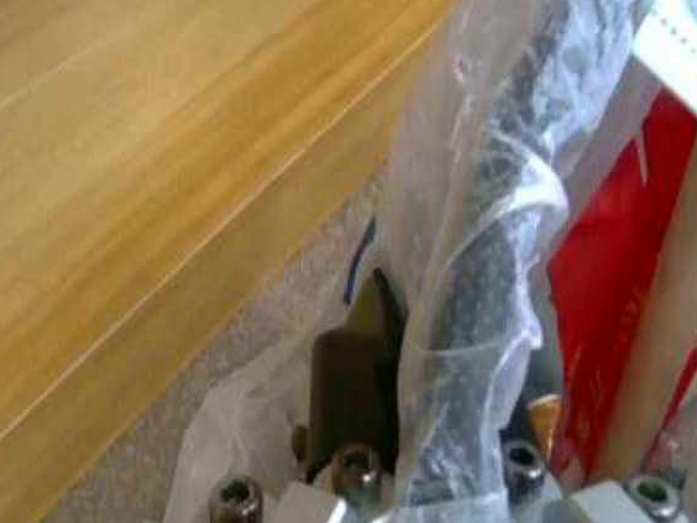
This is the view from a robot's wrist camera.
Need depth of point 470,357 from the camera.
106 millimetres
How far is point 250,302 from where the picture was taken?
392 millimetres
what depth is point 405,46 at
396 millimetres
